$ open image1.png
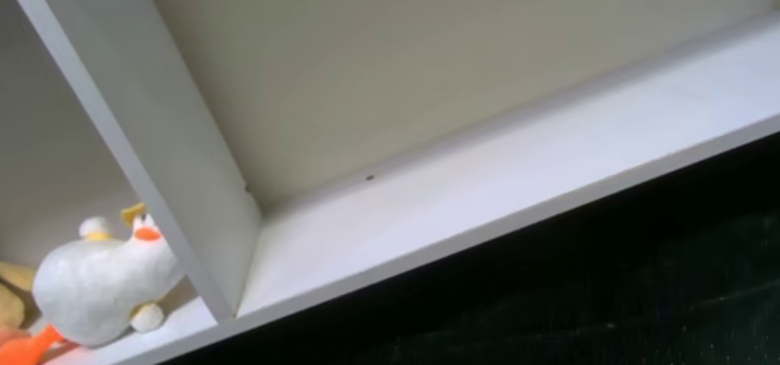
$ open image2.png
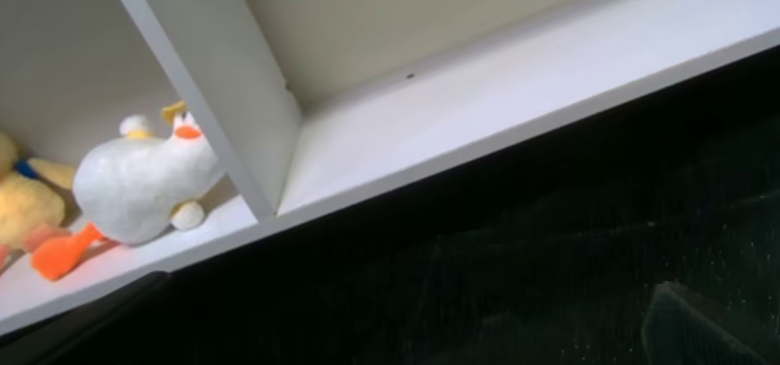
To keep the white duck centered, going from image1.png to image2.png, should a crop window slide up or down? Up
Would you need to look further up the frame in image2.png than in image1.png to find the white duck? Yes
